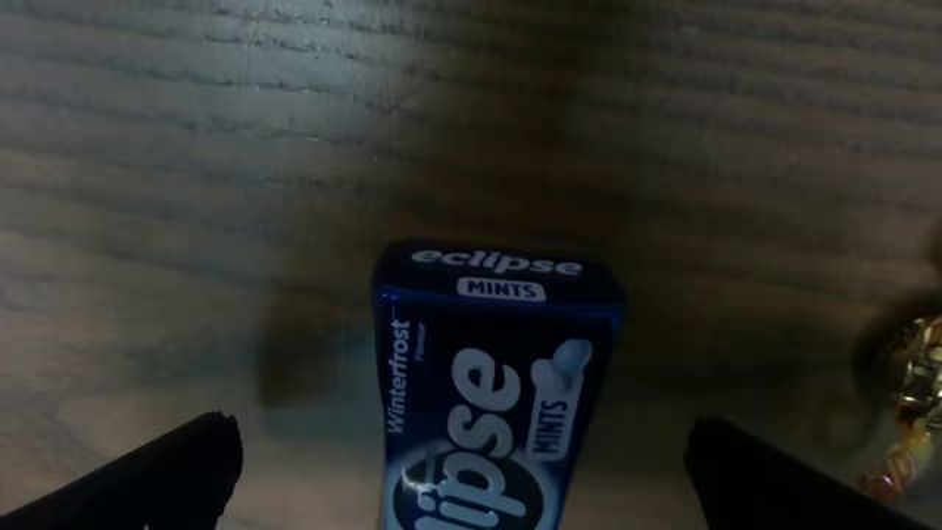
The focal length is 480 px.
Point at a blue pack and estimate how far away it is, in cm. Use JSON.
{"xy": [498, 318], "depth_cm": 7.2}
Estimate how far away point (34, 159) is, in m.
0.088
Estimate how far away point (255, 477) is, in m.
0.116
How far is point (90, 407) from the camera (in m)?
0.110
